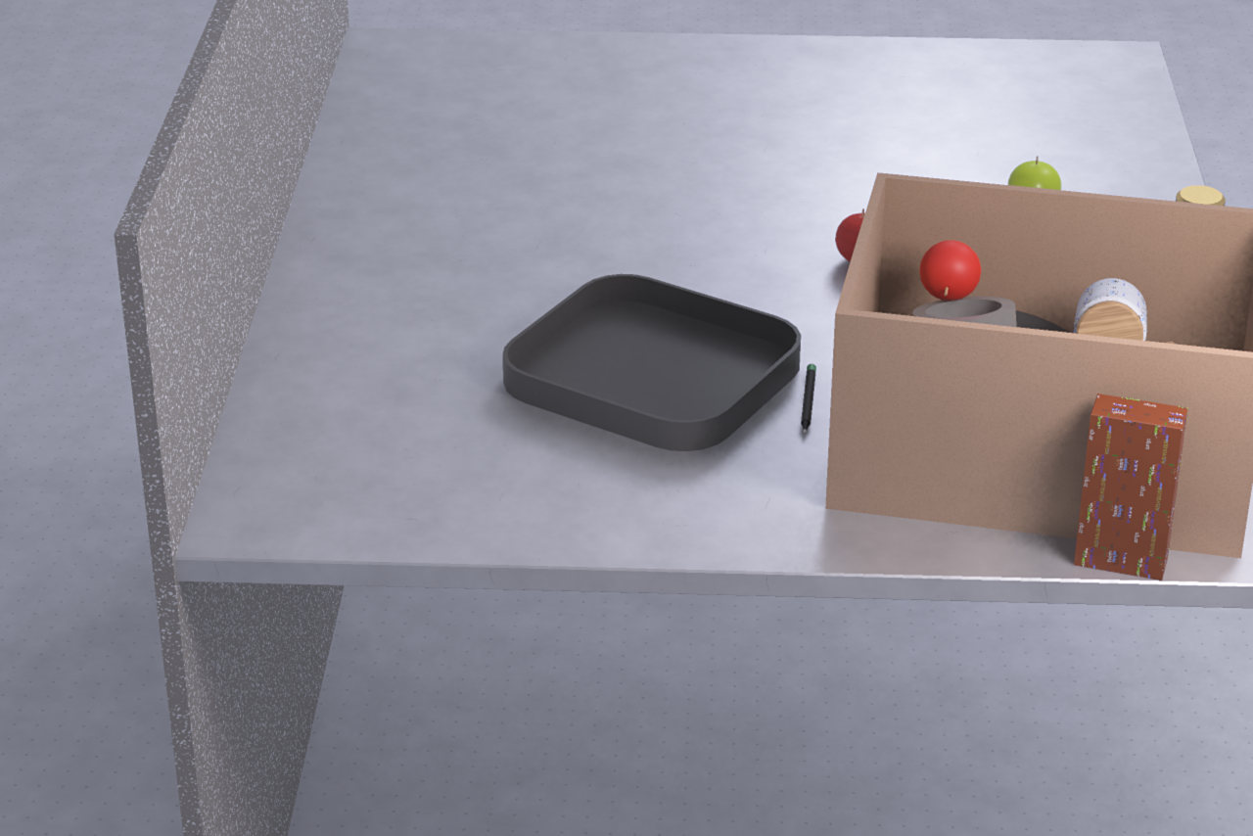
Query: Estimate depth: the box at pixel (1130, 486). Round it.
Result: ~2.4 m
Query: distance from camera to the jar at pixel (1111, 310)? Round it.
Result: ~2.5 m
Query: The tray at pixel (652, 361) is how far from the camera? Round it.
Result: ~2.8 m
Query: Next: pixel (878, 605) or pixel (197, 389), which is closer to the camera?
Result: Pixel (197, 389)
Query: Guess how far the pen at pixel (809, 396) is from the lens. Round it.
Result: ~2.7 m
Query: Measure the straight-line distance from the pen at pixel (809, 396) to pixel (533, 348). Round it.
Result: ~0.3 m
